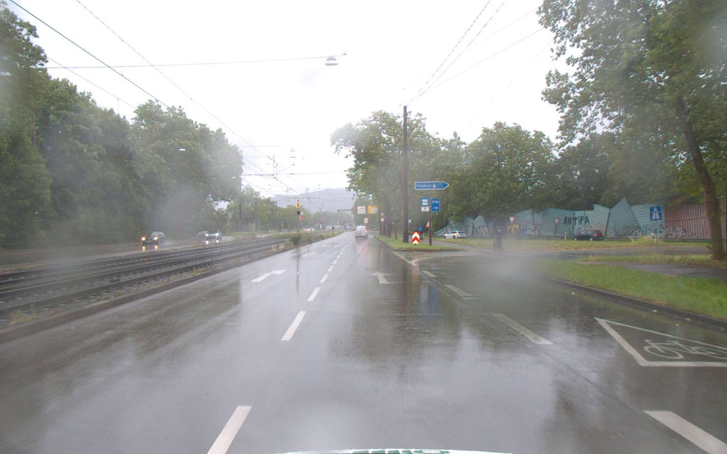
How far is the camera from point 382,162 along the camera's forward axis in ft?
189

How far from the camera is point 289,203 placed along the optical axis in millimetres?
51276

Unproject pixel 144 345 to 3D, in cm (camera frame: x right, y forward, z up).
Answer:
(-289, 785, -150)

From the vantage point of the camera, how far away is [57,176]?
2243 inches

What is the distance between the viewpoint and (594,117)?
84.6 feet

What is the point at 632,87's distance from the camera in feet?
77.5

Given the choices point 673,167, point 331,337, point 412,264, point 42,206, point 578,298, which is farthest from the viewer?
point 42,206

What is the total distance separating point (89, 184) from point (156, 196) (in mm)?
15536

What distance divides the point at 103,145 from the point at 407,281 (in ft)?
129

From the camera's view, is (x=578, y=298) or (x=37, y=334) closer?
(x=37, y=334)

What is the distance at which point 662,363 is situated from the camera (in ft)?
23.8

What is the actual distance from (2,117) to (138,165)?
32.0 meters

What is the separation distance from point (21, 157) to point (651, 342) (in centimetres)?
5095

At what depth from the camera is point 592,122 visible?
28.4 meters

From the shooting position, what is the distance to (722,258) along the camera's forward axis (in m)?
24.8

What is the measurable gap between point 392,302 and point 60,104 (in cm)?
3698

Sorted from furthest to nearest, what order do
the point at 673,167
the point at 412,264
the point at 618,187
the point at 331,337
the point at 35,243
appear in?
the point at 618,187
the point at 35,243
the point at 412,264
the point at 673,167
the point at 331,337

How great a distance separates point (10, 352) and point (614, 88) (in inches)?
891

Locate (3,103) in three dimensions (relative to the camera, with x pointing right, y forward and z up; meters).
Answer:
(-22.89, 38.24, 7.17)

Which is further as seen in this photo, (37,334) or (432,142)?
(432,142)

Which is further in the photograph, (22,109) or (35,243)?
(35,243)

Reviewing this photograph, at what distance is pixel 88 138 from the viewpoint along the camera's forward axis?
6175 centimetres

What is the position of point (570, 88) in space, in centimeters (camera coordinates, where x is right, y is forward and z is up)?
(926, 2813, 591)
